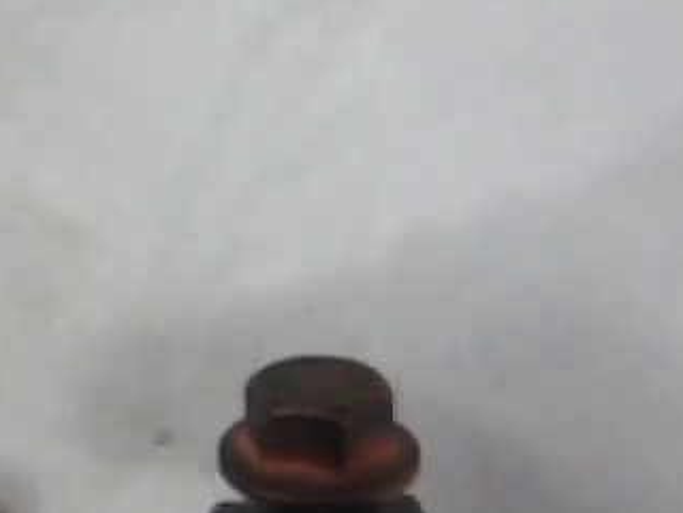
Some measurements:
Question: Looking at this photo, would you say the spot at pixel (679, 259) is nearer to the camera than the copper bolt near (319, 428)? (Y/N)
Answer: N

Question: How much is the distance from the spot at pixel (679, 259) to the copper bolt near (319, 428)? Report lengths in centimeters.
Answer: 7.7cm

Question: Estimate the distance from the camera to the spot at pixel (54, 473). Report lengths in centimeters.
Answer: 15.5cm

Question: What is the distance between the camera and the spot at pixel (477, 411)? Report lengths in centimeters.
Answer: 15.4cm

Question: From where this photo was taken, how far away is the spot at pixel (210, 172)? Report lengths in centimeters.
Answer: 14.6cm

Question: Could you check if the spot at pixel (447, 313) is closer to the camera than 40cm? (Y/N)
Answer: Y

Question: how far away is the spot at pixel (54, 473) from the spot at pixel (447, 313)
Report lengths in centimeters.
Answer: 6.3cm

